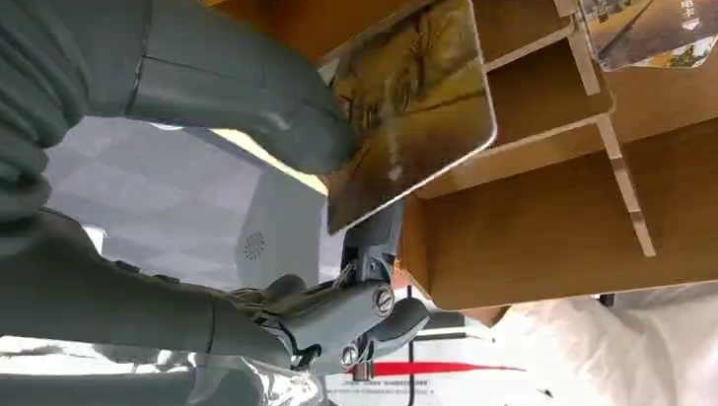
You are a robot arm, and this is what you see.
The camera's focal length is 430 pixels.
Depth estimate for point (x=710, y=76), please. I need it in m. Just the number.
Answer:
0.163
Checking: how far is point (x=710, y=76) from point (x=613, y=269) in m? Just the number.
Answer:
0.079
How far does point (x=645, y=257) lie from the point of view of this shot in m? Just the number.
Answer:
0.171
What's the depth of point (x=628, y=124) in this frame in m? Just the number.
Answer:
0.184
